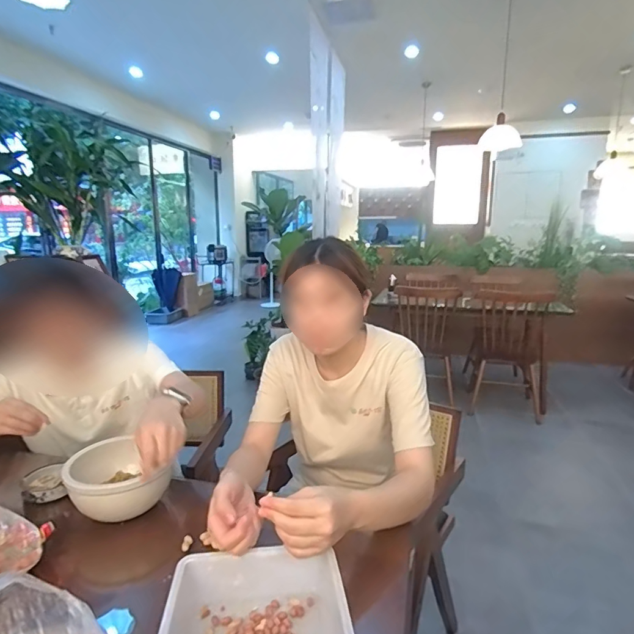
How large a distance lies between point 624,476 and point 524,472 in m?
0.508

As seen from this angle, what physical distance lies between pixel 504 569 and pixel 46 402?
1.614 m

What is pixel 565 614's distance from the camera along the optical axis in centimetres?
138.3

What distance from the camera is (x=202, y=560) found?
0.582 metres

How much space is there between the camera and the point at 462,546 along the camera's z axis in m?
1.639

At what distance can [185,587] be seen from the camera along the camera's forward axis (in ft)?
1.870

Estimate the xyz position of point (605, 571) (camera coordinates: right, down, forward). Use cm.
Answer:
(101.6, 89.5, 149.2)

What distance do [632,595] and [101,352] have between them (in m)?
1.825

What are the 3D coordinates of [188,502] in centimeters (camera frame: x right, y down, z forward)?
(-29.5, 42.7, 97.6)

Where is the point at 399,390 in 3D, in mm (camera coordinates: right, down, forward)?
(175, 156, 896)

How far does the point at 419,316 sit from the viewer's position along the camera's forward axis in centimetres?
285.6

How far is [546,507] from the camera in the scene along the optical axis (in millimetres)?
1841

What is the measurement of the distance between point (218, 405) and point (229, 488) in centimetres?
87.6

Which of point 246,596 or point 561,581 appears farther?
point 561,581

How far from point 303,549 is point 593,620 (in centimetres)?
137.0

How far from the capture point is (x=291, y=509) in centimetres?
54.7

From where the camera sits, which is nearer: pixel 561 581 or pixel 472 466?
pixel 561 581

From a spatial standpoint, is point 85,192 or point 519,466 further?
point 519,466

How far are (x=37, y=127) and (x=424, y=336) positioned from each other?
234.8 cm

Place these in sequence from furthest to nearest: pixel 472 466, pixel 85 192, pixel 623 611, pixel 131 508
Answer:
pixel 472 466
pixel 85 192
pixel 623 611
pixel 131 508

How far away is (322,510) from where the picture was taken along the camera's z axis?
544 mm

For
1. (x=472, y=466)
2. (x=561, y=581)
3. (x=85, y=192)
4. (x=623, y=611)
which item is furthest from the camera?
(x=472, y=466)

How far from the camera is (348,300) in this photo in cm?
87.0
